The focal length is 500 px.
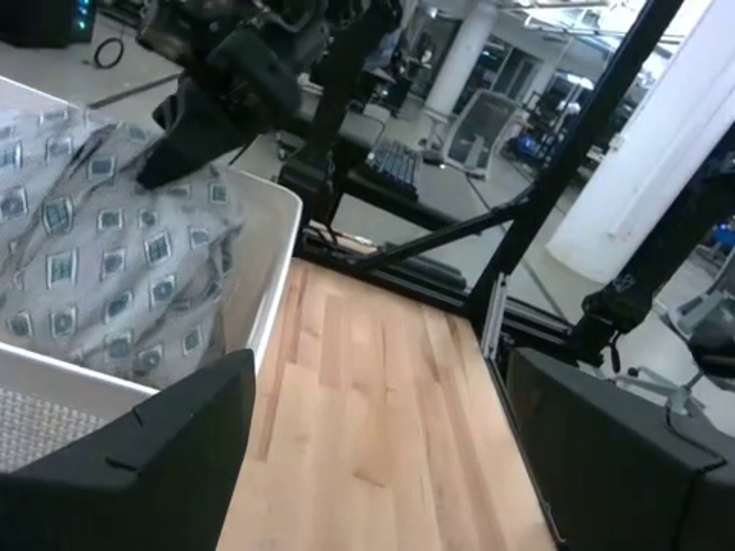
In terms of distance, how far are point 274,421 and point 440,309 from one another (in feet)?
1.496

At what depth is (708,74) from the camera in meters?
3.627

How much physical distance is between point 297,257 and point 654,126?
13.179ft

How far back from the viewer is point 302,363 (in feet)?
1.981

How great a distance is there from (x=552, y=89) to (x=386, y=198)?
3915mm

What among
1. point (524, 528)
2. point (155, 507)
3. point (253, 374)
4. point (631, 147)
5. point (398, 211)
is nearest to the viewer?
point (155, 507)

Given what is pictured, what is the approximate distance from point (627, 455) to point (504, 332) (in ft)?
2.885

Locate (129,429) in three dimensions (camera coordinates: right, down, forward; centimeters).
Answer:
(-3.3, 2.1, 6.6)

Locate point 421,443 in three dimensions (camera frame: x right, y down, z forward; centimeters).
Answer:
(6.2, 19.3, 57.2)

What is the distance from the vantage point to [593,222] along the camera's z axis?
4.361 metres

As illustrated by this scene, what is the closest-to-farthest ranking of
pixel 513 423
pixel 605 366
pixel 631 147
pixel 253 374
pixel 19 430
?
pixel 253 374
pixel 19 430
pixel 513 423
pixel 605 366
pixel 631 147

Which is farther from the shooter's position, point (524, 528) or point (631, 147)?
point (631, 147)

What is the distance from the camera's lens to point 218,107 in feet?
1.109

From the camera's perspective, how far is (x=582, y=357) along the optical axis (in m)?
0.962

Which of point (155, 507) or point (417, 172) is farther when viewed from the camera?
point (417, 172)

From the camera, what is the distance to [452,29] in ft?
14.711

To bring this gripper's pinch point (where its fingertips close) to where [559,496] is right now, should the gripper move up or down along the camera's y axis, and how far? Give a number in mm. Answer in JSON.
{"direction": "down", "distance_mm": 19}

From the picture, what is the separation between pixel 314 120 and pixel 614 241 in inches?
162.03

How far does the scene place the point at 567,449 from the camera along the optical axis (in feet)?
0.283

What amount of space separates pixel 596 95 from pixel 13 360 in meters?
0.783

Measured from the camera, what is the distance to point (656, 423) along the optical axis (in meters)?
0.072

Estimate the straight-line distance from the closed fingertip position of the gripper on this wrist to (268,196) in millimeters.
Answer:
353

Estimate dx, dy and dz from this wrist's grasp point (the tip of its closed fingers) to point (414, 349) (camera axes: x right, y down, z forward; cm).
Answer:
(6.4, 9.0, 63.3)

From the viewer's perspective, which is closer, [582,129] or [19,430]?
[19,430]

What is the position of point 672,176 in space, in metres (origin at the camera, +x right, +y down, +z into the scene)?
(2.386, -0.772, 3.993)

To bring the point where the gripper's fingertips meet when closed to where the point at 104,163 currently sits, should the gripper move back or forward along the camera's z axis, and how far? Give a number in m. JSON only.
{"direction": "forward", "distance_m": 0.199}

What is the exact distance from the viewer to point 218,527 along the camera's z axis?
8.2 cm
